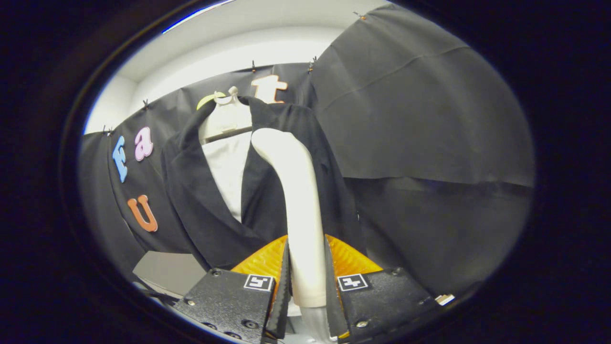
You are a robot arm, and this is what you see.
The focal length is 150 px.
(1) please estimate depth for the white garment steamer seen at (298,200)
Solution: Approx. 13 centimeters
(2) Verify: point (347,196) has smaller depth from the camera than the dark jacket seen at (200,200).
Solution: No
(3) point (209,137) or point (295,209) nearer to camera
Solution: Point (295,209)
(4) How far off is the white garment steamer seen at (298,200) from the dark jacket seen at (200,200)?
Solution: Approx. 23 centimeters
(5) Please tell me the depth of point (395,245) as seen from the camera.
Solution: Approx. 54 centimeters
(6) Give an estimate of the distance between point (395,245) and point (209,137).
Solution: Approx. 81 centimeters
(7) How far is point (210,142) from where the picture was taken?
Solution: Approx. 29 centimeters
